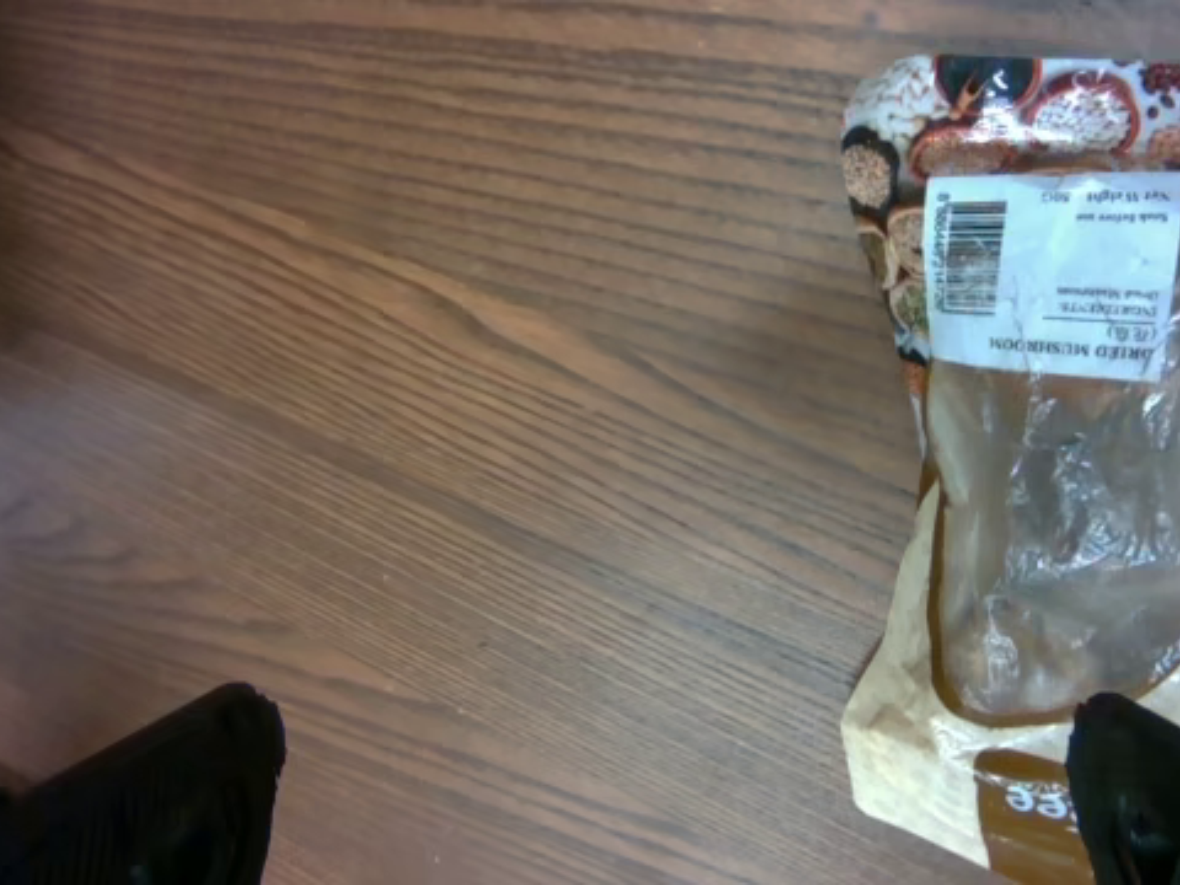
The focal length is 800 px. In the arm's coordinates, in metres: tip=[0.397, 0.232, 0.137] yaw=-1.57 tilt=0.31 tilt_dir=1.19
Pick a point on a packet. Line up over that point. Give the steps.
Packet: pixel (1171, 234)
Going straight down, the gripper lands at: (840, 415)
Offset right in the image: about 0.064 m
Offset up in the image: about 0.053 m
Image right, in the arm's axes = (cos(yaw), sin(yaw)) = (cos(-1.57), sin(-1.57)) = (0.001, -1.000)
Image up, in the arm's axes = (-sin(yaw), cos(yaw)) = (1.000, 0.001)
Move = offset right * image right + offset up * image up = 0.064 * (0.001, -1.000) + 0.053 * (1.000, 0.001) = (0.053, -0.064) m
Target = tip + move = (0.397, 0.232) + (0.053, -0.064) = (0.450, 0.168) m
Distance to move = sqrt(0.053^2 + (-0.064)^2) = 0.083 m
Already lined up (within 0.02 m)? 0.083 >= 0.02, so no
